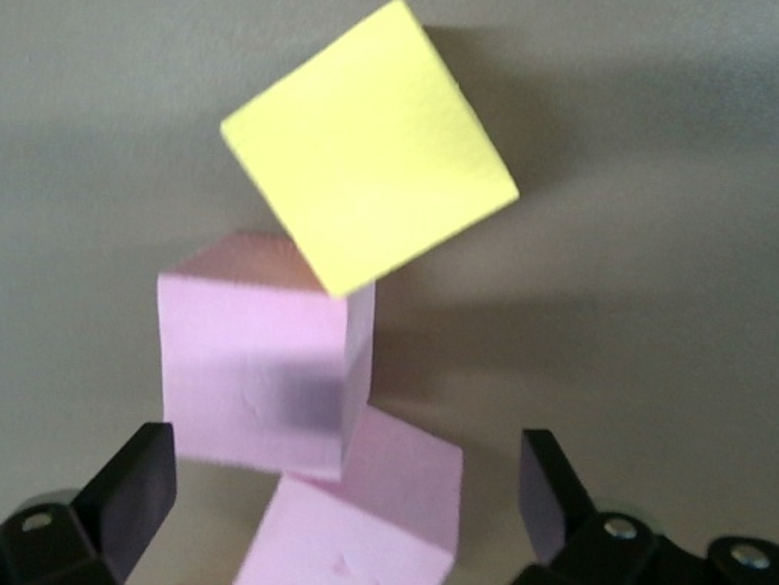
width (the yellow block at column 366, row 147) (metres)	0.06
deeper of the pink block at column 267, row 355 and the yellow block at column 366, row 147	pink block
